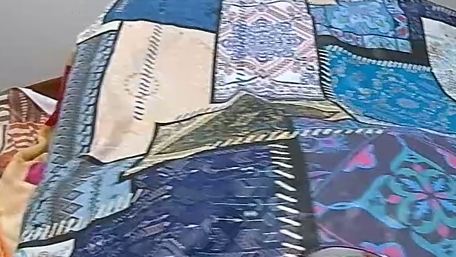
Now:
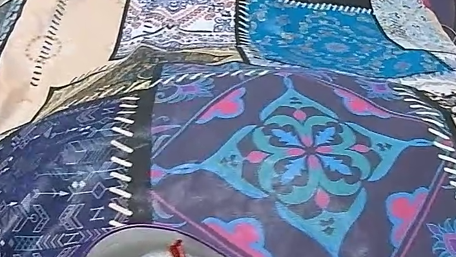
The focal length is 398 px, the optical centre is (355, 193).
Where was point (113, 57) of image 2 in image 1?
[213, 100]
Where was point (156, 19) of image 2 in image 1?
[248, 68]
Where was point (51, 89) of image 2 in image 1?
[157, 124]
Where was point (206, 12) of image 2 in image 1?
[292, 65]
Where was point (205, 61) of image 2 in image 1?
[321, 116]
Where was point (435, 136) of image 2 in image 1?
out of view
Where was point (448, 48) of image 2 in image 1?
out of view
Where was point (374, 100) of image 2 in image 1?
out of view
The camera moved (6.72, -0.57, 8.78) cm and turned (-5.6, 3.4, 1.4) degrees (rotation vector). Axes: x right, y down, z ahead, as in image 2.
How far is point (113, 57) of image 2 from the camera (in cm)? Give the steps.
In image 1: (213, 100)
Lens distortion: too large to triangulate
Estimated depth: about 40.5 cm
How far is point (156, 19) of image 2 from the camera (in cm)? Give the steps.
In image 1: (248, 68)
Lens distortion: too large to triangulate
Estimated depth: about 45.2 cm
